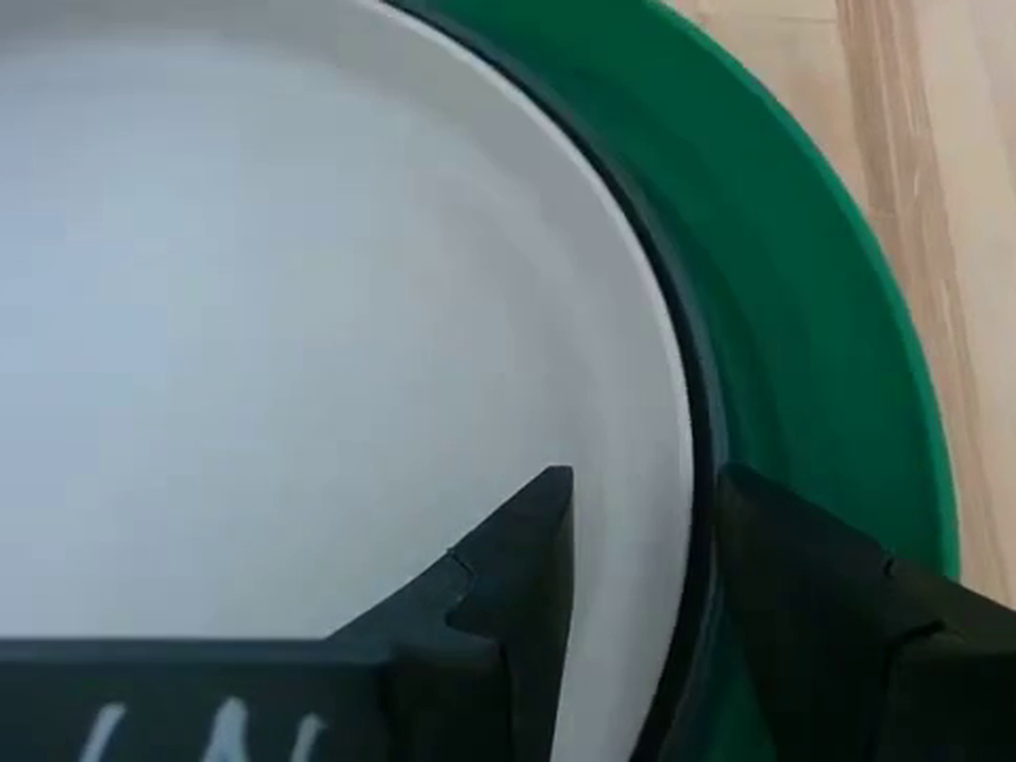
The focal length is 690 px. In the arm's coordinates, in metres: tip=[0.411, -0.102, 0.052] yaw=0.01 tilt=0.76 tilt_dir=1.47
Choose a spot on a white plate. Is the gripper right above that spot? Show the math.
White plate: pixel (280, 299)
Spot straight below the gripper: (628, 526)
Gap right in the image ≈ -0.071 m
Gap up in the image ≈ 0.048 m
Image right, in the arm's axes = (cos(yaw), sin(yaw)) = (cos(0.01), sin(0.01)) = (1.000, 0.010)
Image up, in the arm's axes = (-sin(yaw), cos(yaw)) = (-0.010, 1.000)
Move = gap right × image right + gap up × image up = -0.071 × (1.000, 0.010) + 0.048 × (-0.010, 1.000) = (-0.071, 0.047) m
New position = tip + move = (0.411, -0.102) + (-0.071, 0.047) = (0.340, -0.055) m
Distance to move = √((-0.071)² + 0.047²) = 0.085 m
Lined up (within 0.02 m)? 0.085 ≥ 0.02, so no
